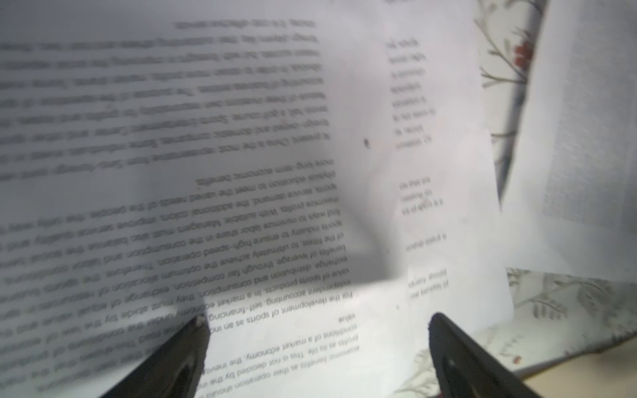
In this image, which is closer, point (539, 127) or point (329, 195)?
point (329, 195)

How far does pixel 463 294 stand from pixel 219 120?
154 mm

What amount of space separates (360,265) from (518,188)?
106 mm

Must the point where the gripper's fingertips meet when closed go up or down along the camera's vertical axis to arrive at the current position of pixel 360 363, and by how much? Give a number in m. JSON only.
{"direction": "down", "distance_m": 0.030}

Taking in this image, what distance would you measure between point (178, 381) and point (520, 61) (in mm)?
214

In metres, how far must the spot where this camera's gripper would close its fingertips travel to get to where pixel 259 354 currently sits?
0.032

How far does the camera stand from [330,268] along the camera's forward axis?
0.356 feet

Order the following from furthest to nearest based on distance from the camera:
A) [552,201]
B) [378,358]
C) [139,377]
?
[552,201], [378,358], [139,377]

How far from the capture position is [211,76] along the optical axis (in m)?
0.088

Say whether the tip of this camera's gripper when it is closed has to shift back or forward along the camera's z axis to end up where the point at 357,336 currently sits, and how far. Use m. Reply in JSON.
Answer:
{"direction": "forward", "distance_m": 0.021}

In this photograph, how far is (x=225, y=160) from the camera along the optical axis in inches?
3.64

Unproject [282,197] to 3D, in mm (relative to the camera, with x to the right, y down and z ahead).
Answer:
(-16, -1, 100)

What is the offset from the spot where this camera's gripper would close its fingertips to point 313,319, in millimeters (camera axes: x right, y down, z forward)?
(-2, 4, 14)

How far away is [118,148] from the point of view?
0.273 ft

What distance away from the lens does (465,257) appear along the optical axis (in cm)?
12.8

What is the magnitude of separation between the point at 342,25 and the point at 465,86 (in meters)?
0.071

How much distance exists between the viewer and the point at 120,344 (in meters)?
0.089

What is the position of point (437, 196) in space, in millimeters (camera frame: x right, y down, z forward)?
(63, -1, 119)

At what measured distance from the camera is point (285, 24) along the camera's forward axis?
0.306 ft

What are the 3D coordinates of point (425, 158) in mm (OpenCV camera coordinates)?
(55, -20, 115)

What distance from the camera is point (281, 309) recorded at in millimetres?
104

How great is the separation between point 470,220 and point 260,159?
0.387 ft

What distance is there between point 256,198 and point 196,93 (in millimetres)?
45

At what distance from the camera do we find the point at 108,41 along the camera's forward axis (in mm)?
79

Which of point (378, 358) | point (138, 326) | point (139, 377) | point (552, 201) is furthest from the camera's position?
point (552, 201)

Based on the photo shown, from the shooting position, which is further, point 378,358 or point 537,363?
point 537,363
